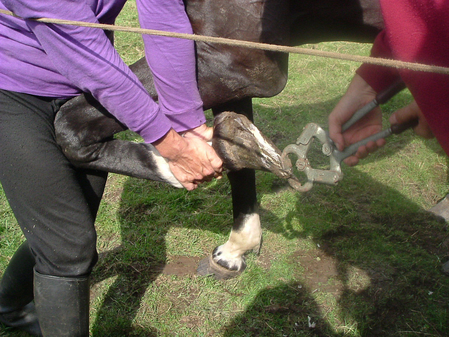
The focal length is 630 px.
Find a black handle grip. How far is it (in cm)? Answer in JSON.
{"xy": [389, 92], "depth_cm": 134.9}
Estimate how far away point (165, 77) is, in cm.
129.7
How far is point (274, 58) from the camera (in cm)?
135.9
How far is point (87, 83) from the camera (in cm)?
121.9
